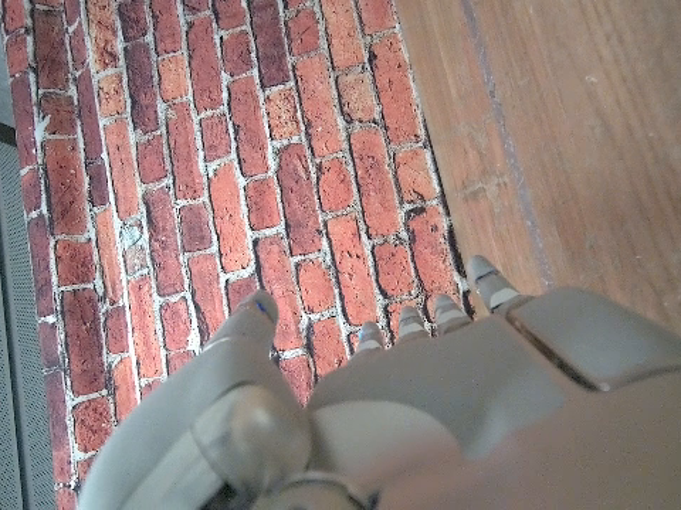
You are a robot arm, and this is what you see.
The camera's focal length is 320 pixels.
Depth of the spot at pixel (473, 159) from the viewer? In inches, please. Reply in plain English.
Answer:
Close to 13.6 inches.
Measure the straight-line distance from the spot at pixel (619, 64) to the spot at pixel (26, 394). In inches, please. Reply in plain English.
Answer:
About 68.0 inches.
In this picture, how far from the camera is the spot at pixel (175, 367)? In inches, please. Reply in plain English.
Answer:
23.6 inches.
